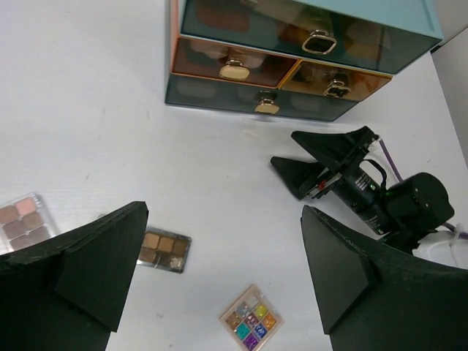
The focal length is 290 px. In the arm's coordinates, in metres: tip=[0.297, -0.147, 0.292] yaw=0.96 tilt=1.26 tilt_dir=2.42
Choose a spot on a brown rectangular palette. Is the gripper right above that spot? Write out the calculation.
Brown rectangular palette: at (162, 249)
Going straight down, the gripper lands at: (161, 255)
Gap right in the image: about 0.001 m
Gap up in the image: about 0.008 m
Image right, in the arm's axes = (cos(yaw), sin(yaw)) = (cos(0.96), sin(0.96)) = (0.574, 0.819)
Image up, in the arm's axes = (-sin(yaw), cos(yaw)) = (-0.819, 0.574)
Move = gap right * image right + gap up * image up = 0.001 * (0.574, 0.819) + 0.008 * (-0.819, 0.574) = (-0.006, 0.005) m
Target = tip + move = (0.297, -0.147) + (-0.006, 0.005) = (0.291, -0.142) m
Distance to move = sqrt((-0.006)^2 + 0.005^2) = 0.008 m
Lined up (within 0.02 m)? 0.008 < 0.02, so yes
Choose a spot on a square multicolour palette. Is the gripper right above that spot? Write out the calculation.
Square multicolour palette: at (252, 320)
Going straight down, the gripper lands at: (161, 255)
Gap right in the image: about 0.136 m
Gap up in the image: about -0.084 m
Image right, in the arm's axes = (cos(yaw), sin(yaw)) = (cos(0.96), sin(0.96)) = (0.574, 0.819)
Image up, in the arm's axes = (-sin(yaw), cos(yaw)) = (-0.819, 0.574)
Move = gap right * image right + gap up * image up = 0.136 * (0.574, 0.819) + (-0.084) * (-0.819, 0.574) = (0.147, 0.063) m
Target = tip + move = (0.297, -0.147) + (0.147, 0.063) = (0.444, -0.084) m
Distance to move = sqrt(0.147^2 + 0.063^2) = 0.160 m
Lined up (within 0.02 m)? 0.160 >= 0.02, so no
